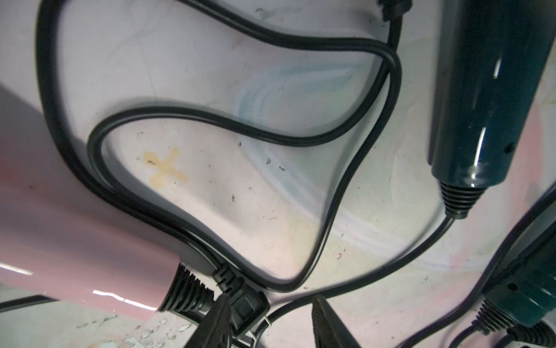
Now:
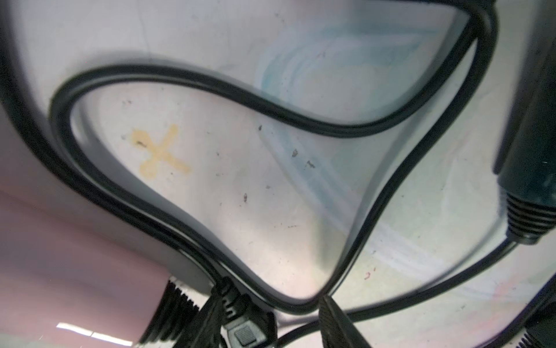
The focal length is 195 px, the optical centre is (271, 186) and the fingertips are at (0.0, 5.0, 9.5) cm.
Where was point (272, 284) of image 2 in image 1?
[261, 268]
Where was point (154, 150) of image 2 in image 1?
[161, 166]
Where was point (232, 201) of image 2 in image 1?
[223, 201]
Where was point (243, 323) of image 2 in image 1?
[241, 297]
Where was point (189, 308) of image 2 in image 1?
[197, 285]
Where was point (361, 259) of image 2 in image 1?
[331, 241]
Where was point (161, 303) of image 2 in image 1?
[174, 281]
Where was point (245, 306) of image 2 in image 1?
[240, 285]
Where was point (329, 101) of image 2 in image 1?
[290, 120]
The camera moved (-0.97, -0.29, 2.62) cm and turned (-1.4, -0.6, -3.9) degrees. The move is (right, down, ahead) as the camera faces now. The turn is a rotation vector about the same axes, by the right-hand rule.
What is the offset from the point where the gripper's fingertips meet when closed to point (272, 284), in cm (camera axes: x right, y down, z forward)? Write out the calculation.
Match in image 1: (261, 268)
Lens distortion: small
Without the rotation = (261, 268) rotated by (1.4, 0.6, 3.9) degrees = (258, 262)
Disparity in y = 262 - 284 = -22 px
Pixels from centre = 262 - 186 = 76 px
Depth = (focal length * move down - pixels from centre * move ahead) / disparity = (195 * (-0.29) - 76 * 2.62) / (-22) = (-56.55 - 199.12) / (-22) = -255.67 / (-22) = 11.6 cm
Right of the camera ≈ 0.1 cm
Down from the camera ≈ 5.5 cm
From the fingertips = (right, down, depth) - fingertips = (0.1, 5.5, 11.6) - (0.0, 5.0, 9.5) = (0.1, 0.5, 2.1) cm
Would closing now pinch that exact spot? no
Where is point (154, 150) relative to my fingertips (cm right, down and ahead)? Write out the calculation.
Match in image 1: (161, 166)
Lens distortion: small
Without the rotation = (161, 166) rotated by (1.4, 0.6, 3.9) degrees = (165, 154)
Disparity in x = 165 - 154 = 11 px
Pixels from centre = 165 - 271 = -106 px
Depth = (focal length * move right - pixels from centre * move ahead) / disparity = (195 * (-0.97) - (-106) * 2.62) / 11 = (-189.15 - (-277.72)) / 11 = 88.57 / 11 = 8.1 cm
Right of the camera = (x - centre x) * depth / focal length = (154 - 271) * 8.1 / 195 = -4.9 cm
Down from the camera = (y - centre y) * depth / focal length = (150 - 186) * 8.1 / 195 = -1.5 cm
From the fingertips = (right, down, depth) - fingertips = (-4.9, -1.5, 8.1) - (0.0, 5.0, 9.5) = (-4.9, -6.5, -1.4) cm
Would closing now pinch that exact spot? no
